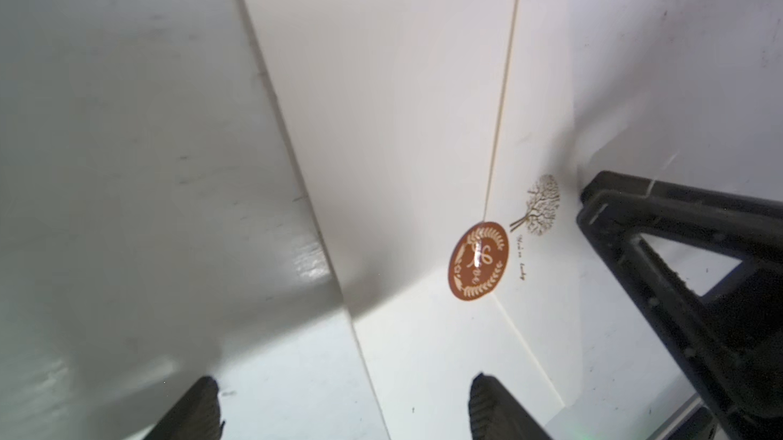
Q: For the next grasp on the brown seal at column 479, row 256, shift left or shift right?
A: right
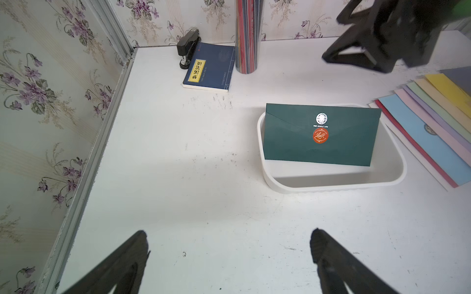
Q: For the next grasp on the white storage box at column 290, row 177, shift left or shift right?
A: right
